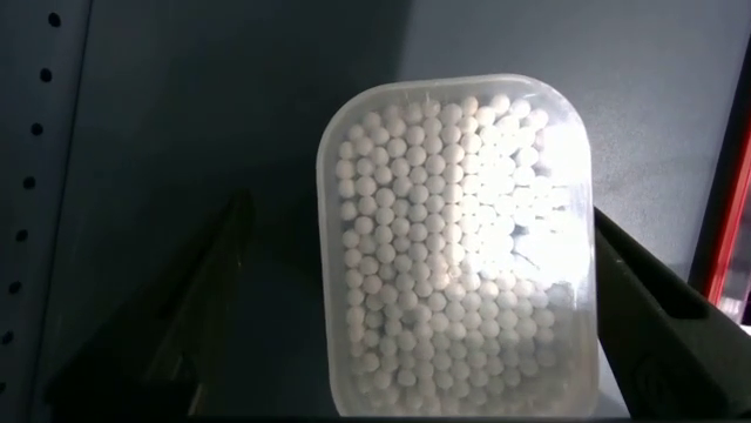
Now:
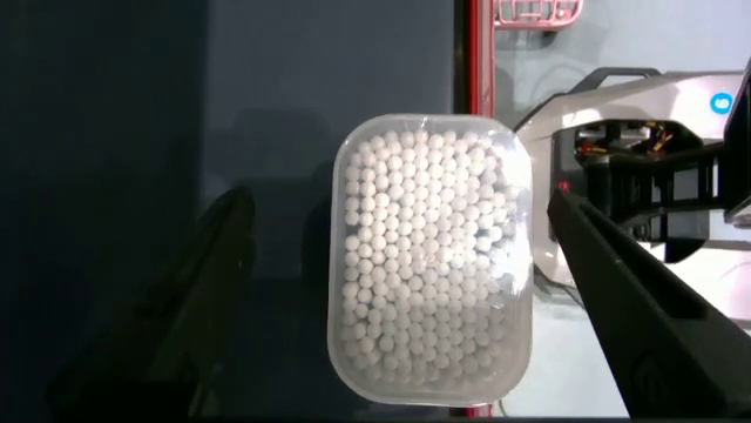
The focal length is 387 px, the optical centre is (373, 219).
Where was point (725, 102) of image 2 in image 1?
out of view
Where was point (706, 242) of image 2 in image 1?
out of view
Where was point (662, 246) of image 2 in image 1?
[742, 307]
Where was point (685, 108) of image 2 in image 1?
out of view
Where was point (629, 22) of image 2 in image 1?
out of view
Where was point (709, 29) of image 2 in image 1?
out of view
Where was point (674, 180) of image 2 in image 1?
out of view
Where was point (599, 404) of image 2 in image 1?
out of view
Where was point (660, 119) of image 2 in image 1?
out of view
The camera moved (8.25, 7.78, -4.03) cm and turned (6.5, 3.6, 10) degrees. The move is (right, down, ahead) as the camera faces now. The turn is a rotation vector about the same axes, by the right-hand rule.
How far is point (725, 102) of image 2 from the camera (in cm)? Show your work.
In image 1: out of view, so can't triangulate
Estimated depth ≈ 79.0 cm
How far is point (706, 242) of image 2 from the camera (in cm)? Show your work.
In image 1: out of view, so can't triangulate
Estimated depth ≈ 79.6 cm
